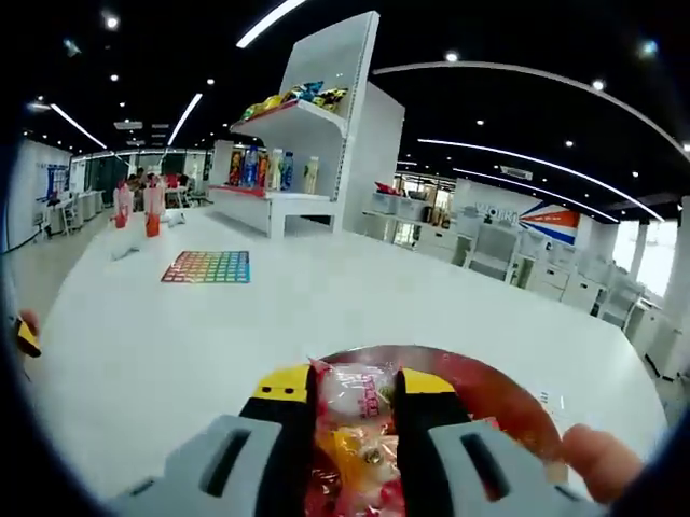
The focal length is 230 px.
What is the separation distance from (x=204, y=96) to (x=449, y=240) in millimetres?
5119

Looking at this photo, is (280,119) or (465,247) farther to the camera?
(465,247)

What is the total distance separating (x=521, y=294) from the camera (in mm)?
612

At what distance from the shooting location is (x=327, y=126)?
87.6 cm

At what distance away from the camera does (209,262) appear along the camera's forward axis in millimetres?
485

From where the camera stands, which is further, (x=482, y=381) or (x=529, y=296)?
(x=529, y=296)

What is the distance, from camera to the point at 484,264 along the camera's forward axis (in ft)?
6.11

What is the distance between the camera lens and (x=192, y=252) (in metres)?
0.52

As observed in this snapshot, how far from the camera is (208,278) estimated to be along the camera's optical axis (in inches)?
16.17

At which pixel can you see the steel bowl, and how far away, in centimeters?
(505,393), 13.0 centimeters

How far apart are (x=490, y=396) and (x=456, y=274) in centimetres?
62.8

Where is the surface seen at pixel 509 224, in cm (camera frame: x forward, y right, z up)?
(168.6, 139.1, 31.6)

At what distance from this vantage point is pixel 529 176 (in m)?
4.41

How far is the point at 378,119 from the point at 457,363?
10.646ft

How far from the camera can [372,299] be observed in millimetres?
455

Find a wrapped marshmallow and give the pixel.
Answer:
(356, 391)

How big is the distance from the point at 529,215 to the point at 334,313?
29.123 feet

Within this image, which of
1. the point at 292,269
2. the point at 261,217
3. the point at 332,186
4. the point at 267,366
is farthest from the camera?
the point at 332,186

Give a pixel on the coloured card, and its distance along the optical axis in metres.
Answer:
[207, 266], 0.461 metres

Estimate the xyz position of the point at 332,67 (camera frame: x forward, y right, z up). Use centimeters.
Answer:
(89.8, -12.0, 104.4)
